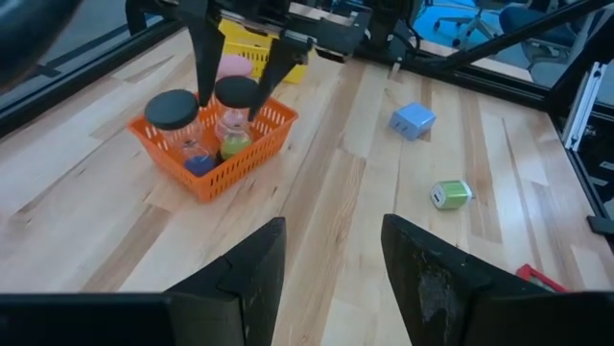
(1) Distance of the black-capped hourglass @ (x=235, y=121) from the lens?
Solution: 330 millimeters
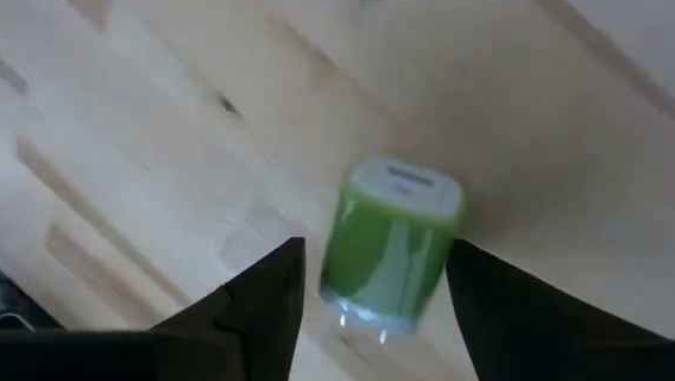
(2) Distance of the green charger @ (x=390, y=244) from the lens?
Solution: 86 millimeters
